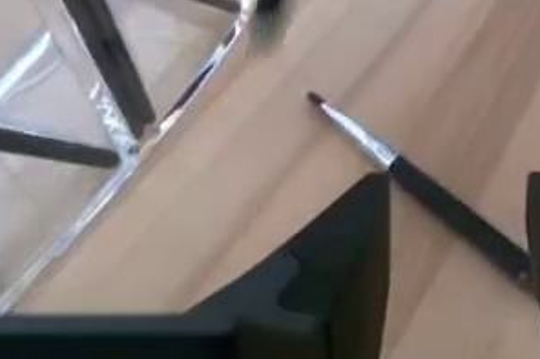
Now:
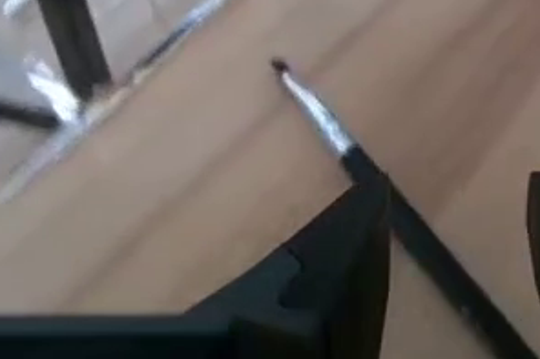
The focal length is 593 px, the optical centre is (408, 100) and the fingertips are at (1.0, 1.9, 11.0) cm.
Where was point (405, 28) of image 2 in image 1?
[416, 59]
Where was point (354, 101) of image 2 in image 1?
[388, 121]
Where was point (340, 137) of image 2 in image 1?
[384, 153]
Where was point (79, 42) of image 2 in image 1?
[130, 86]
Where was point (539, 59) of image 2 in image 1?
[530, 77]
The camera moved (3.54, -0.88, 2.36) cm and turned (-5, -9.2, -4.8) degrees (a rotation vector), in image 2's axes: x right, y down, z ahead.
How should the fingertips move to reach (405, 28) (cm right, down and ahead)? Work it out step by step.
Same point in image 1: (416, 59)
Lens distortion: small
Without the rotation = (416, 59) rotated by (5, 9.2, 4.8) degrees = (519, 10)
Disparity in x = 519 − 405 = 114 px
Pixels from centre = 519 − 408 = 111 px
Depth = (focal length × move right − pixels from centre × move ahead) ÷ disparity = (593 × 3.54 − 111 × 2.36) ÷ 114 = (2099.22 − 261.96) ÷ 114 = 1837.26 ÷ 114 = 16.1 cm
Right of the camera = (x − centre x) × depth ÷ focal length = (405 − 408) × 16.1 ÷ 593 = -0.1 cm
Down from the camera = (y − centre y) × depth ÷ focal length = (28 − 100) × 16.1 ÷ 593 = -2.0 cm
Offset = (right, down, depth) − fingertips = (-0.1, -2.0, 16.1) − (1.0, 1.9, 11.0) = (-1.1, -3.9, 5.1) cm
Is that point where the fingertips would close? no
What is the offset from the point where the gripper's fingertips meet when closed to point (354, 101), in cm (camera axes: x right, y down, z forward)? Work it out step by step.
Same point in image 1: (388, 121)
Lens distortion: small
Without the rotation = (388, 121) rotated by (5, 9.2, 4.8) degrees = (484, 71)
Disparity in x = 484 − 354 = 130 px
Pixels from centre = 484 − 408 = 76 px
Depth = (focal length × move right − pixels from centre × move ahead) ÷ disparity = (593 × 3.54 − 76 × 2.36) ÷ 130 = (2099.22 − 179.36) ÷ 130 = 1919.86 ÷ 130 = 14.8 cm
Right of the camera = (x − centre x) × depth ÷ focal length = (354 − 408) × 14.8 ÷ 593 = -1.3 cm
Down from the camera = (y − centre y) × depth ÷ focal length = (101 − 100) × 14.8 ÷ 593 = 0.0 cm
Offset = (right, down, depth) − fingertips = (-1.3, 0.0, 14.8) − (1.0, 1.9, 11.0) = (-2.3, -1.9, 3.8) cm
Is that point where the fingertips would close? no
